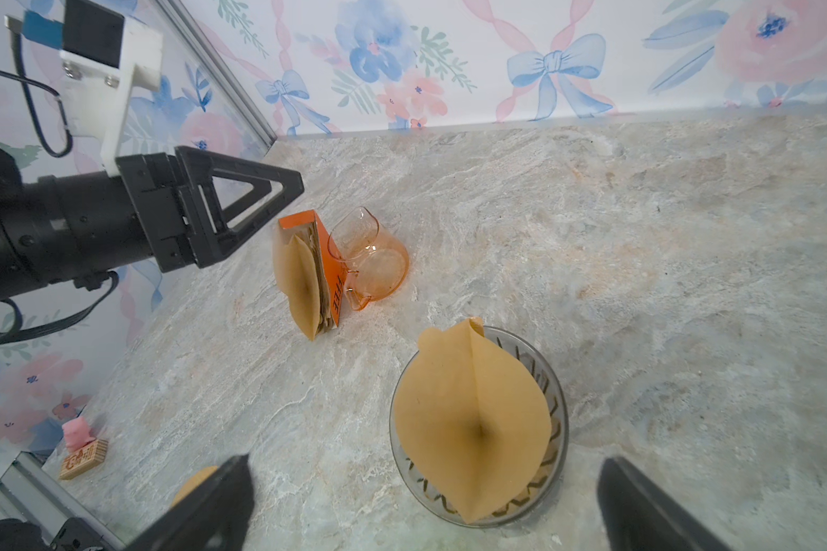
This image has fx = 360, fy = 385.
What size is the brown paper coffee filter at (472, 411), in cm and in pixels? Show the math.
Physical size ≈ 8.5 cm
Edges: (415, 464), (523, 365)
Size in pixels = √((523 − 415)² + (464 − 365)²) = 147 px
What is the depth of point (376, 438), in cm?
40.7
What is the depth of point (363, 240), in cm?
58.4
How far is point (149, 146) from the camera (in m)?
0.699
